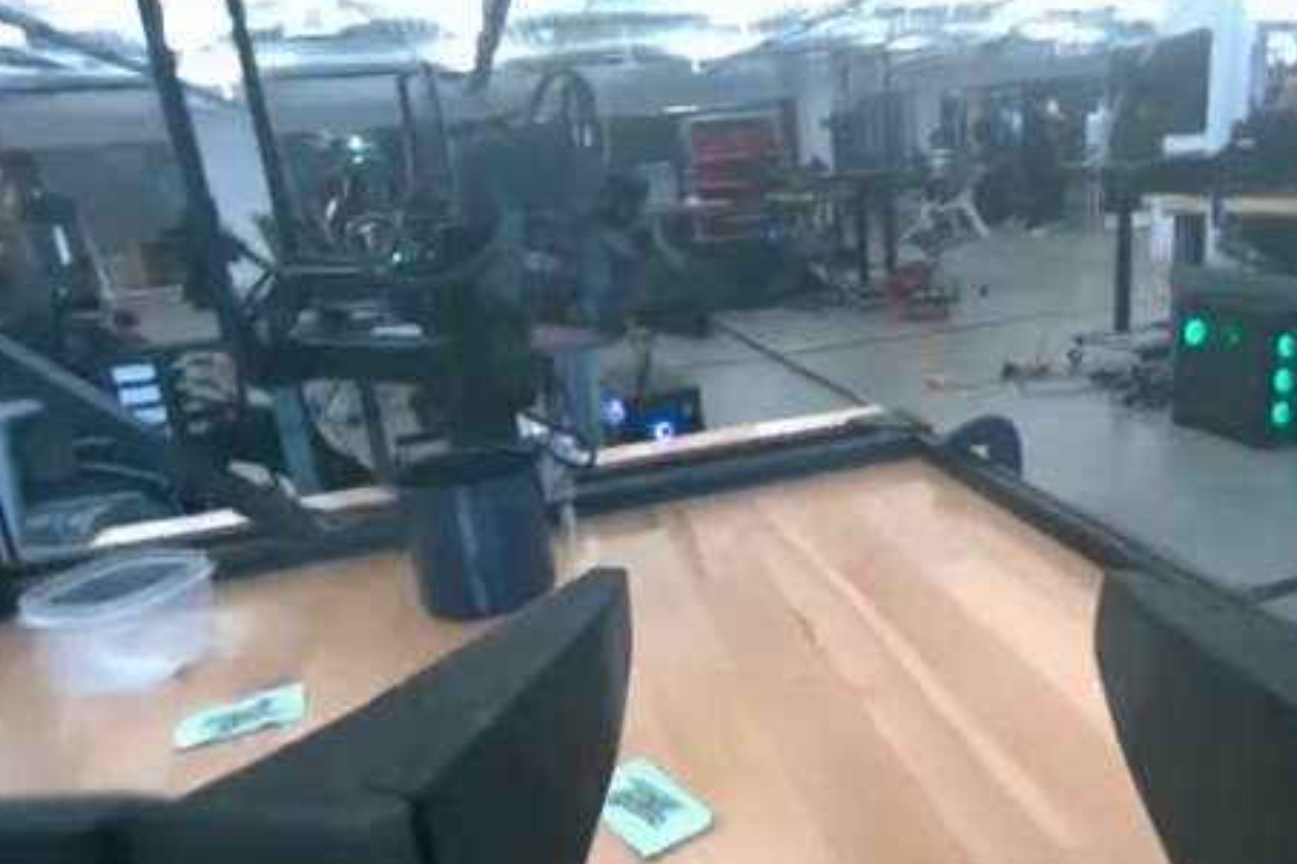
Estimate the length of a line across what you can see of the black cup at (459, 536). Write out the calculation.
Real span ~ 8.1 cm
Opposite edges: (412, 544), (545, 523)
Apparent span = sqrt((545 - 412)**2 + (544 - 523)**2) = 135 px
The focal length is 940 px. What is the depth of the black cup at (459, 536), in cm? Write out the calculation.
Depth = focal length * real span / apparent span = 940 * 8.1 / 135 = 56.4 cm
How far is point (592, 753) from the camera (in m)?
0.093
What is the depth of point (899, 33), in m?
4.304
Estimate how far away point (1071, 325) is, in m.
4.412
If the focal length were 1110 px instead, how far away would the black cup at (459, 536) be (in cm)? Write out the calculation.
Depth = focal length * real span / apparent span = 1110 * 8.1 / 135 = 66.6 cm
